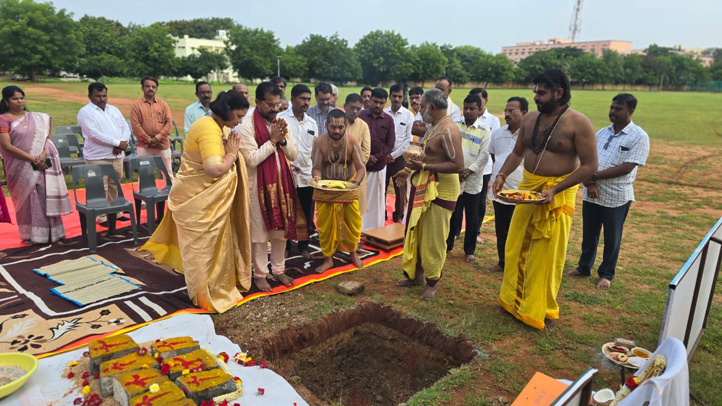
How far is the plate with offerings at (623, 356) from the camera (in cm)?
315.4
